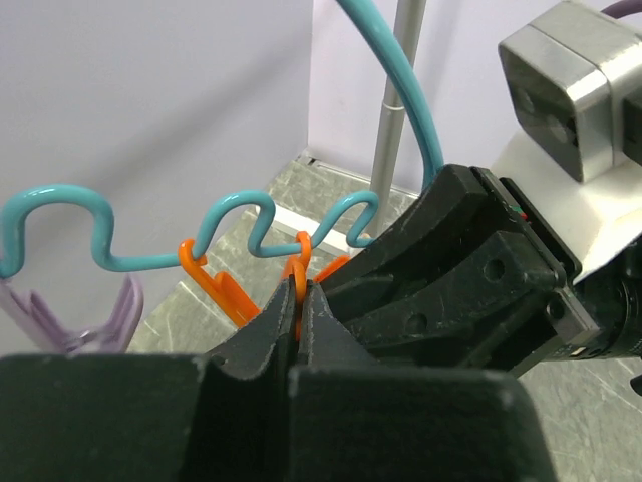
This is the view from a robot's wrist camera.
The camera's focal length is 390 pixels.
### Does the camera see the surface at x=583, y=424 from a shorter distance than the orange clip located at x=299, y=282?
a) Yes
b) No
b

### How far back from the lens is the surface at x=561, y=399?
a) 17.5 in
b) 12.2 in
a

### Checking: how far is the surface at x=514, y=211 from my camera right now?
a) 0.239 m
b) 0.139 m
b

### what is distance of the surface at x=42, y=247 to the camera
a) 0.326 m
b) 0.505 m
a

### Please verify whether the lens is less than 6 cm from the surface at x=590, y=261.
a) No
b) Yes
a

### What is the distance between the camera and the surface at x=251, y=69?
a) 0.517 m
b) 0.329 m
a

